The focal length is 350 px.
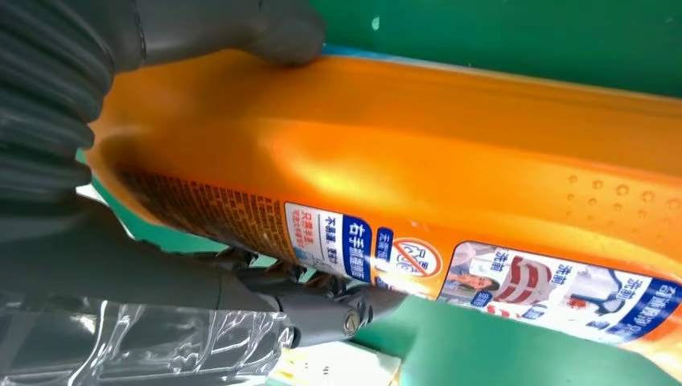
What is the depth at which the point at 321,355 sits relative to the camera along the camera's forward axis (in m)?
0.355

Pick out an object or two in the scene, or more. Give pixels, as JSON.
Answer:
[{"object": "printed label", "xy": [483, 273]}]

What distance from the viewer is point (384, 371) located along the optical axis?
1.111ft

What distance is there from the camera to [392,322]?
1.011ft

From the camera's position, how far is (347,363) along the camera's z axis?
34.8 centimetres
